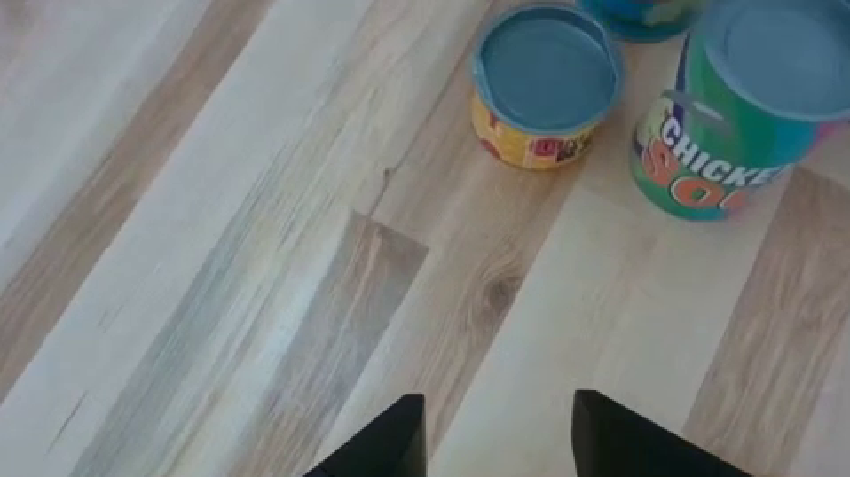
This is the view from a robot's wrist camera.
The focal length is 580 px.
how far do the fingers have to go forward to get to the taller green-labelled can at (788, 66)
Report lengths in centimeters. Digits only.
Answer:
11.4
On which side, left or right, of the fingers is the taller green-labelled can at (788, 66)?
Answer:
right
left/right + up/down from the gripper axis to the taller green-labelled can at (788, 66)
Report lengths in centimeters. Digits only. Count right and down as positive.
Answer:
10.5, -7.0
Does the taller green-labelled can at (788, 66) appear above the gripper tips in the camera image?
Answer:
yes
